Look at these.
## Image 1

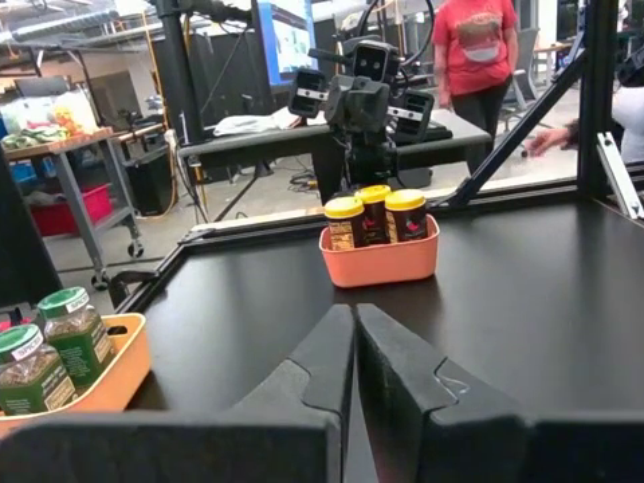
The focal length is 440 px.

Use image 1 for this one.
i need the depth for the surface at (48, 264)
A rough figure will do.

The surface at (48, 264) sits about 2590 mm away.

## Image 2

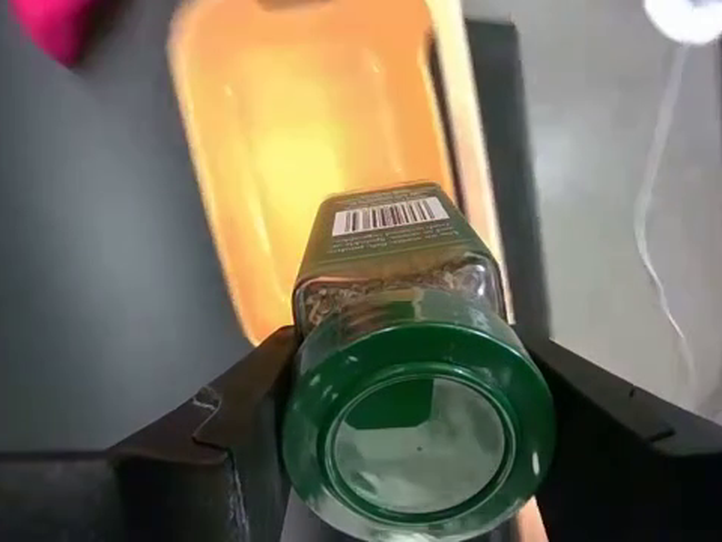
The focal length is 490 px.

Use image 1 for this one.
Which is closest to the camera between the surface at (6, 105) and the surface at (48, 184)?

It looks like the surface at (6, 105) is nearer.

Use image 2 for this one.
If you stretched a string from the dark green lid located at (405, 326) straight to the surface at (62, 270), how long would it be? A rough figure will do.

It comes to 227 mm.

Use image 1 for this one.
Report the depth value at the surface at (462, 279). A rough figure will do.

Somewhere near 546 mm.

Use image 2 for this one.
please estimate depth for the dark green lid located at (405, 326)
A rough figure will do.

Maybe 72 mm.

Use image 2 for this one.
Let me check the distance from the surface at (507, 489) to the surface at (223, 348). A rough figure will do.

About 205 mm, straight-line.

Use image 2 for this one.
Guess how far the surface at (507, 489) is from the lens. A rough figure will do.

That's 77 mm.

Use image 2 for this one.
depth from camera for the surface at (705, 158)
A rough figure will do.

Roughly 1237 mm from the viewpoint.

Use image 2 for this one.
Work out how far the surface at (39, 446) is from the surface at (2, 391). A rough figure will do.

My estimate is 33 mm.

